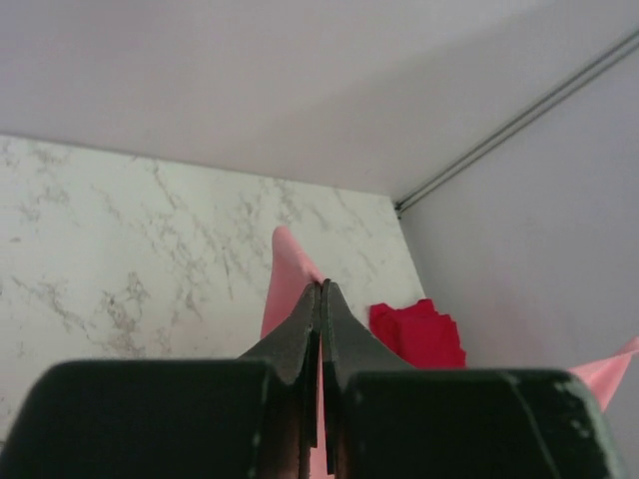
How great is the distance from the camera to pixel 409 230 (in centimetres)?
110.8

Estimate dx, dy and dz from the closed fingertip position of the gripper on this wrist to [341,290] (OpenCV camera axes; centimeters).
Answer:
(3.7, 8.5, 67.2)

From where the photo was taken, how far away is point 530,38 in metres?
0.660

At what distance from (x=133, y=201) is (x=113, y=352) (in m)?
0.246

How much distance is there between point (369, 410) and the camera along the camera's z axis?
0.033 m

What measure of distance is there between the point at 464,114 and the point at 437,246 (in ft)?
1.169

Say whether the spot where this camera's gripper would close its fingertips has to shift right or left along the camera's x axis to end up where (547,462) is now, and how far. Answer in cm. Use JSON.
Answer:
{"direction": "right", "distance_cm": 1.8}

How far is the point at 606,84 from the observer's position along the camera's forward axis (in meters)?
0.751

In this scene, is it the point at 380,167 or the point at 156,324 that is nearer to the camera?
the point at 156,324

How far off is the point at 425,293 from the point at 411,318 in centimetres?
22.7

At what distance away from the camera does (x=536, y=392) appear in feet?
0.105

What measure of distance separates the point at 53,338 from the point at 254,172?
0.466 m

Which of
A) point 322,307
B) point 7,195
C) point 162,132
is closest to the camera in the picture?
point 322,307

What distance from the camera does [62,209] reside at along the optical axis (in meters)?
0.568

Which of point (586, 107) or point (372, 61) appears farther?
point (586, 107)

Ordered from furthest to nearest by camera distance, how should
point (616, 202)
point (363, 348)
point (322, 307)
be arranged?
point (616, 202) → point (322, 307) → point (363, 348)

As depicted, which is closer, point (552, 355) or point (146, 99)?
point (146, 99)

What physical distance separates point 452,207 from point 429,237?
10.1 centimetres

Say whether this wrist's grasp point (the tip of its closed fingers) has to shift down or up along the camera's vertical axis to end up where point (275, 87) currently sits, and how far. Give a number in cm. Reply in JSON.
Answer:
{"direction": "up", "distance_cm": 26.3}

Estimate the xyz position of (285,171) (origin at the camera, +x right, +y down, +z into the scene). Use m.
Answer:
(-0.086, -0.151, 0.843)

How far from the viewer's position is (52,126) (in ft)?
1.892

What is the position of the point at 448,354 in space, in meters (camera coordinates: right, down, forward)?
(0.270, 0.248, 0.853)

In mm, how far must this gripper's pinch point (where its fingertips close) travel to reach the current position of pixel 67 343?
494

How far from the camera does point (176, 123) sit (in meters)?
0.635

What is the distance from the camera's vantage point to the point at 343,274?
0.844 metres

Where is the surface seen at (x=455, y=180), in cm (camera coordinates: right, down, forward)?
(33.4, -15.6, 100.0)

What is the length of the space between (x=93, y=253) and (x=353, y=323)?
22.84 inches
